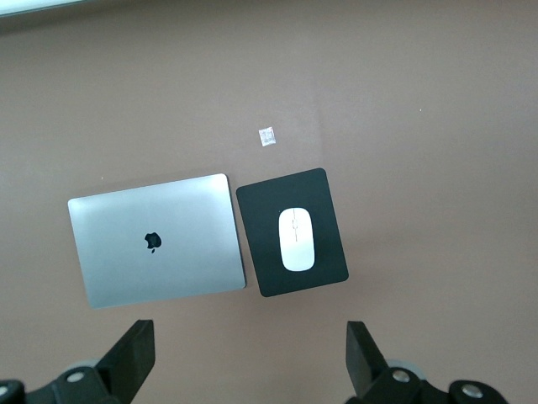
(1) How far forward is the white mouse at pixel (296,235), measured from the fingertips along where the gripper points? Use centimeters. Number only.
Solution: 40.6
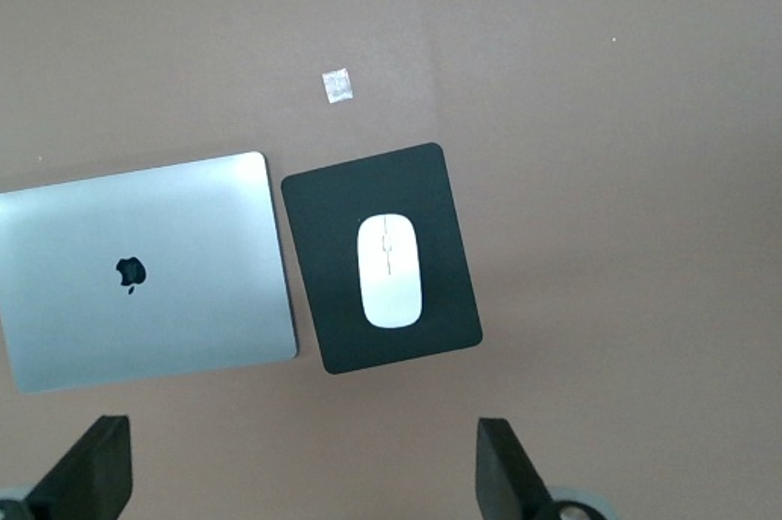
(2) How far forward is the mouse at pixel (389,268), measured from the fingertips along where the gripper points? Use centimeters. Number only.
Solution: 40.5
